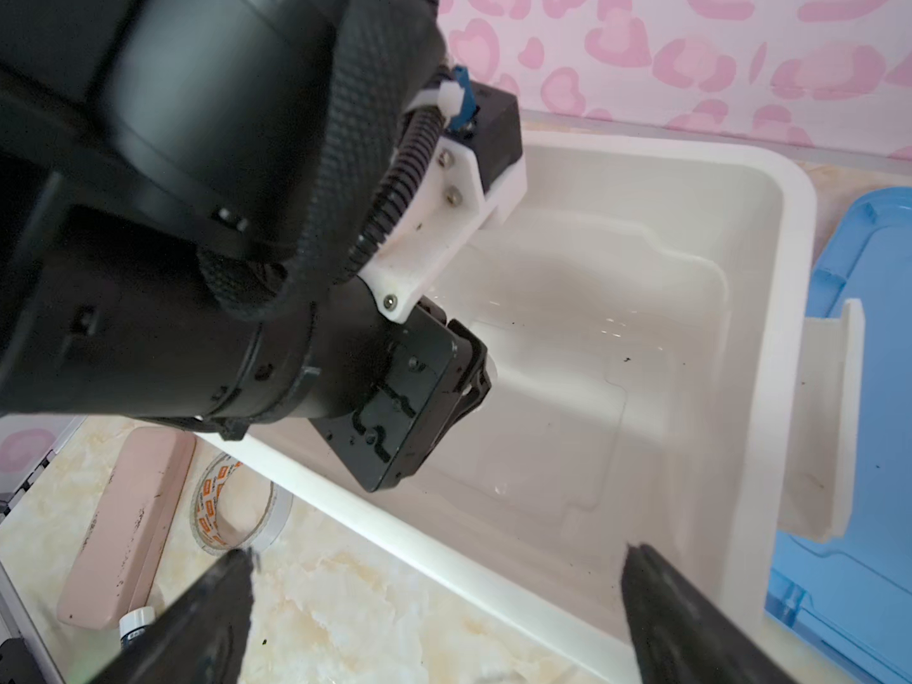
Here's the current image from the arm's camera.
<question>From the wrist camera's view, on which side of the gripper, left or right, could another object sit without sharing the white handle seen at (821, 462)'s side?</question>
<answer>left</answer>
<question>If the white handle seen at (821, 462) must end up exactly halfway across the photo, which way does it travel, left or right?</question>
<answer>left</answer>
